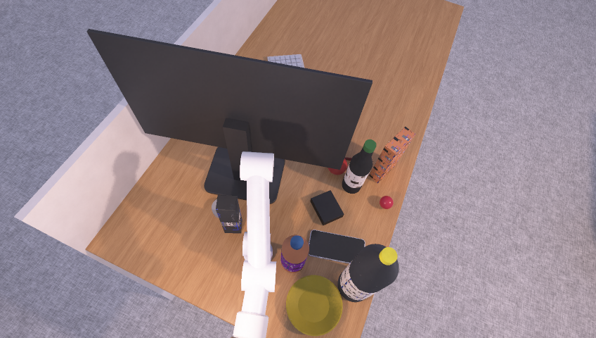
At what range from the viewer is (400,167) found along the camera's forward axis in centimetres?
108.7

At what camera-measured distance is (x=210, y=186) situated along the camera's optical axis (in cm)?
99.9

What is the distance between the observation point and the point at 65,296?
167.7 cm

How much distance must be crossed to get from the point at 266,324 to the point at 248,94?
0.453 meters

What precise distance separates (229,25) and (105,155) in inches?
23.75

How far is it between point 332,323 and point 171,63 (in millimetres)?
698

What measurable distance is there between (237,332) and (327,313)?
0.318 meters

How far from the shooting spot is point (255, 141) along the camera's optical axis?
0.860 m

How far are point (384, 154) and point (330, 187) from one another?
0.198 meters

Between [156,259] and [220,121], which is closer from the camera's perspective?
[220,121]

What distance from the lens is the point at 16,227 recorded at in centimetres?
182.3

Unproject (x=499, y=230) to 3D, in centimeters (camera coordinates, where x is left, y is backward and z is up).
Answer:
(-119.2, -200.5, -36.4)

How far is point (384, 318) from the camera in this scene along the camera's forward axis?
5.674 feet

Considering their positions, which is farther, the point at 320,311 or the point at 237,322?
the point at 320,311

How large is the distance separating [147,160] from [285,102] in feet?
1.746

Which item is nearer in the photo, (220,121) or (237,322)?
(237,322)

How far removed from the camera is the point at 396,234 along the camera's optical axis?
194.9cm

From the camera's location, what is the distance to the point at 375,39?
1.369m

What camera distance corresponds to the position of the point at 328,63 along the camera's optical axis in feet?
4.216

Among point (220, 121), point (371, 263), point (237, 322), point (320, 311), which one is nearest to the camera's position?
point (237, 322)

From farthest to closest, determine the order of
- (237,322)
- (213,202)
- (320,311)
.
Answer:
(213,202), (320,311), (237,322)

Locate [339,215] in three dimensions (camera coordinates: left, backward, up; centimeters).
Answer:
(-12.0, -96.9, -13.2)

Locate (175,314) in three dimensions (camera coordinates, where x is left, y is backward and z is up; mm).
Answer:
(606, -1673, -717)
